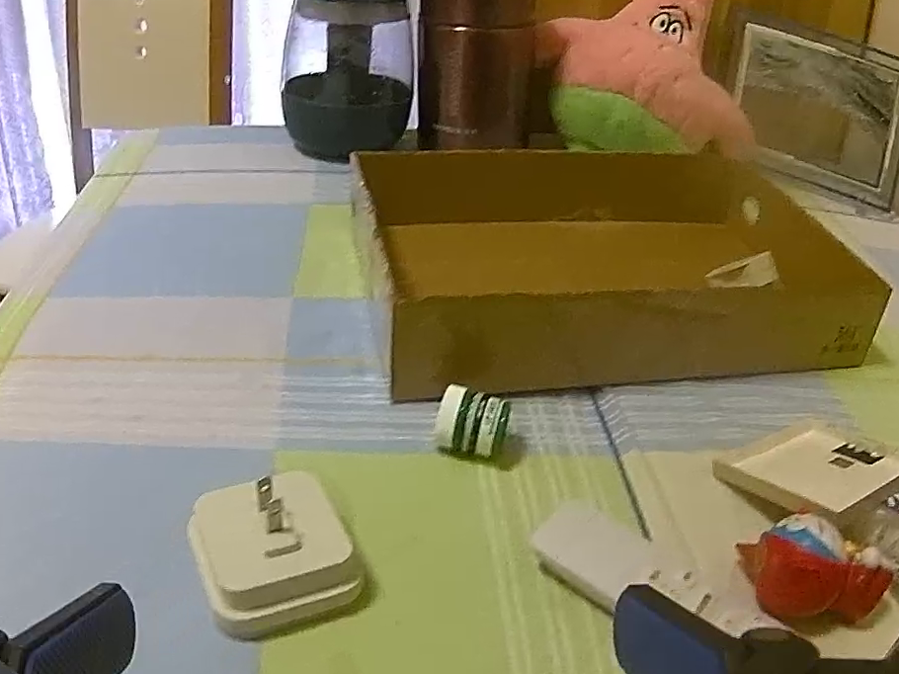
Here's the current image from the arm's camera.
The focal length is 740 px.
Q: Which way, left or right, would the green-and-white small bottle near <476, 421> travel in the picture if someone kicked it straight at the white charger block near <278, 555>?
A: Left
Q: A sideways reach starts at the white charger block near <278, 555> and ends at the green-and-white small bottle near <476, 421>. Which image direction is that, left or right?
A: Right
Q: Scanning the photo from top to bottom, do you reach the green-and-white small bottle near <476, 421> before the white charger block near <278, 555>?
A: Yes
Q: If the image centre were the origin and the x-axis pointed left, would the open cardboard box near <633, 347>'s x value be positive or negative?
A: Negative
